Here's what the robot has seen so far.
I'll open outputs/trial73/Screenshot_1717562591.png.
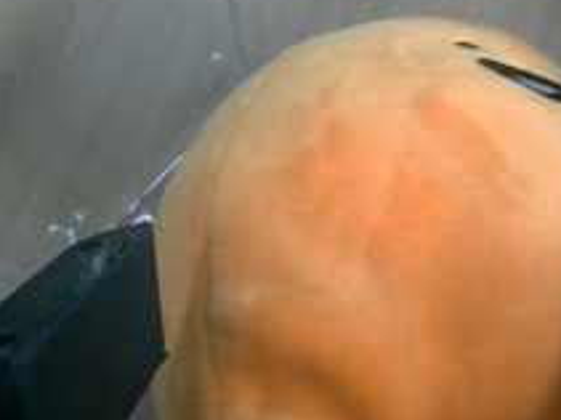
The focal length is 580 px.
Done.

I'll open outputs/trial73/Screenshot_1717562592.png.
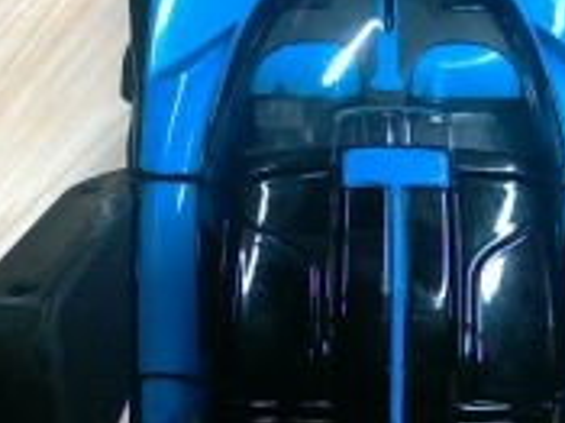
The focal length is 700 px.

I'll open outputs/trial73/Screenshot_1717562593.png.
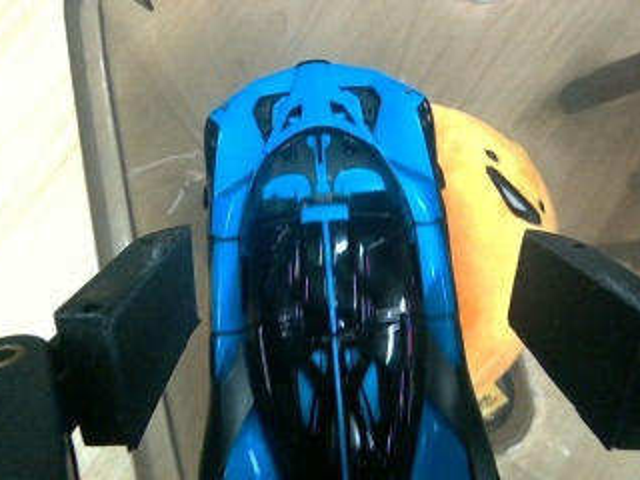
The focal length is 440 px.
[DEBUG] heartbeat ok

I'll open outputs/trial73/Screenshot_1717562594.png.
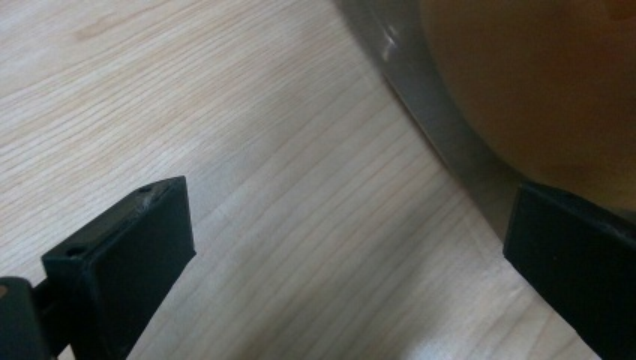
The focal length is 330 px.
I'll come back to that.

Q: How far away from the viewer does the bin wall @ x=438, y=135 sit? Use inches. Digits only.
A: 5.6
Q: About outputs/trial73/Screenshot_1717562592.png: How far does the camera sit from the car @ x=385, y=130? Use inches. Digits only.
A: 3.0
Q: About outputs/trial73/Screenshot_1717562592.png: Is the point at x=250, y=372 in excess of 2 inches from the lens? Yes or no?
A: yes
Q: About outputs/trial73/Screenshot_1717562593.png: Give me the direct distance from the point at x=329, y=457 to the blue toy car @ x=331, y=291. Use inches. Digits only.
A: 1.4
